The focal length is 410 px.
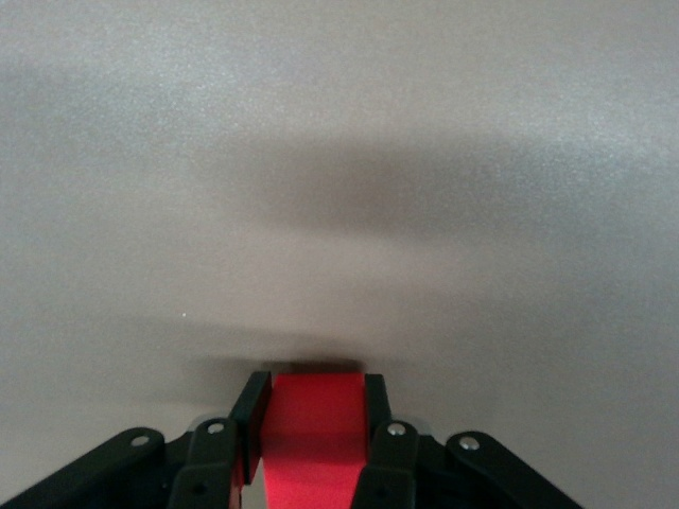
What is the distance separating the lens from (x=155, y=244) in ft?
0.49

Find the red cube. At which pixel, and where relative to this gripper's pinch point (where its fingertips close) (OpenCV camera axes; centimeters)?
(313,435), offset (0.1, -0.6, -3.3)

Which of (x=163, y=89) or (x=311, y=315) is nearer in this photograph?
(x=163, y=89)

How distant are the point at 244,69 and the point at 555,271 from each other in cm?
13.0

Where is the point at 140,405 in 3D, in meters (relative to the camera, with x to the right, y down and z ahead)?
(-0.082, 0.060, 0.166)

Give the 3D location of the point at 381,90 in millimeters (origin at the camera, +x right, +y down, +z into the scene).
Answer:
(13, -55, 134)

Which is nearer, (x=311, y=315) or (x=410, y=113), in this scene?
(x=410, y=113)

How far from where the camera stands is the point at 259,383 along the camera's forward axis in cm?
14.8

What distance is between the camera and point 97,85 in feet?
0.45

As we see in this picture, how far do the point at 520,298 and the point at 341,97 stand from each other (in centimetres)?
9.7

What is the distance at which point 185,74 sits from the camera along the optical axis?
0.437 feet

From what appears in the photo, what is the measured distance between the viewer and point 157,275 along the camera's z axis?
15.2cm

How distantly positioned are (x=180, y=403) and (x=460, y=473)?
0.11 metres

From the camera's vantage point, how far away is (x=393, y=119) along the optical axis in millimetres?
136

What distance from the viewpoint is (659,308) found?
15.4cm

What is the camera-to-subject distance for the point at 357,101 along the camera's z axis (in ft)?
0.44

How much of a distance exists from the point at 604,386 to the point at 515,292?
56mm
